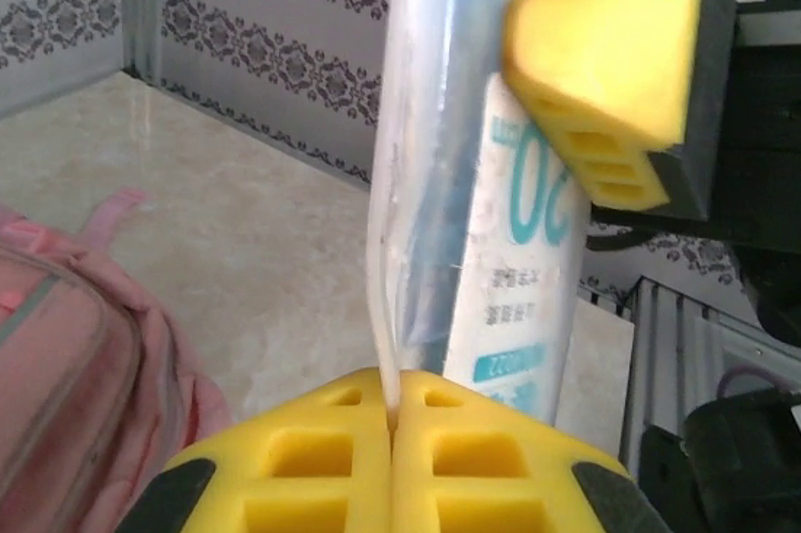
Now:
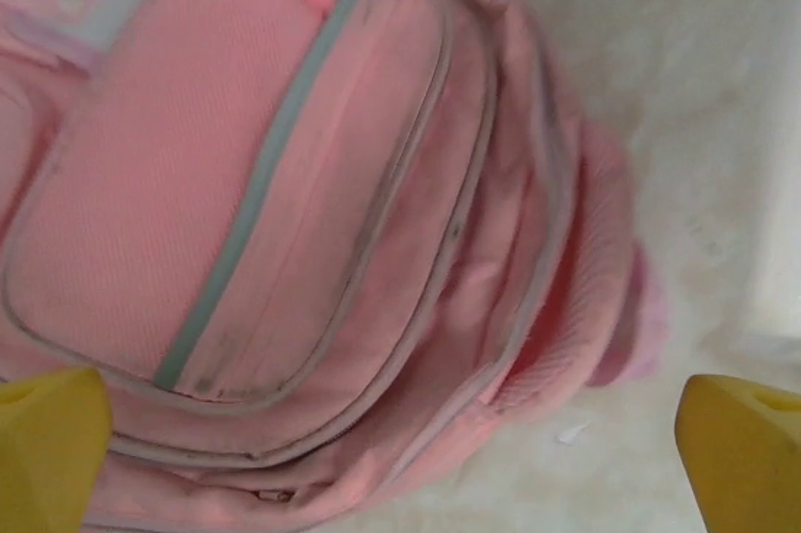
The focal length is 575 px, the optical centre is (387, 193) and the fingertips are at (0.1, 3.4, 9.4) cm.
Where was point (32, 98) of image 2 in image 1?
out of view
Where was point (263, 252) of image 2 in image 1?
out of view
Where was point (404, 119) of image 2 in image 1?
[63, 381]
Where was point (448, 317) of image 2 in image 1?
[82, 529]
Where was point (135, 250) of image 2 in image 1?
out of view
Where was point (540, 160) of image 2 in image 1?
[161, 402]
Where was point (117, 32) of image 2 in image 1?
out of view
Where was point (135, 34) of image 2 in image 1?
out of view
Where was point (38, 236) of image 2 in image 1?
out of view
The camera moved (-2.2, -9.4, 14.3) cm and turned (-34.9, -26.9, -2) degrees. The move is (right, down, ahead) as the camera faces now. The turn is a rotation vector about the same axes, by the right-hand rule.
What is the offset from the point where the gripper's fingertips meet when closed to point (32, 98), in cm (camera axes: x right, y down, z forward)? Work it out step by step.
In image 1: out of view, so can't triangulate
Estimated depth ≈ 27.4 cm
Right of the camera ≈ -17.1 cm
Down from the camera ≈ -4.6 cm
Offset = (right, down, depth) - fingertips = (-17.1, -4.6, 27.4) - (0.1, 3.4, 9.4) = (-17.2, -8.0, 18.0) cm
Is that point where the fingertips would close? no
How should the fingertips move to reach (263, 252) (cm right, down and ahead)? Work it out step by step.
In image 1: out of view, so can't triangulate
Estimated depth ≈ 23.7 cm
Right of the camera = (x - centre x) · depth / focal length = (263 - 387) · 23.7 / 575 = -5.1 cm
Down from the camera = (y - centre y) · depth / focal length = (252 - 193) · 23.7 / 575 = 2.4 cm
Offset = (right, down, depth) - fingertips = (-5.1, 2.4, 23.7) - (0.1, 3.4, 9.4) = (-5.2, -1.0, 14.3) cm
Is that point where the fingertips would close? no
